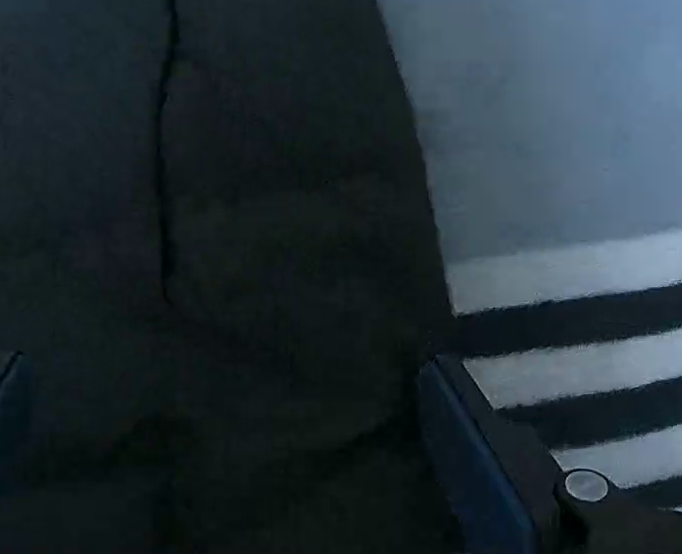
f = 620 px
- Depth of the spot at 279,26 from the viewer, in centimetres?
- 16.9 cm
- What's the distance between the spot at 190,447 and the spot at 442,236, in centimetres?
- 8.4 cm
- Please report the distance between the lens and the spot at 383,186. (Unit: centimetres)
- 15.3 cm
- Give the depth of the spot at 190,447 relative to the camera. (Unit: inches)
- 5.4 in
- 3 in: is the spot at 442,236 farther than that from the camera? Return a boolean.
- true
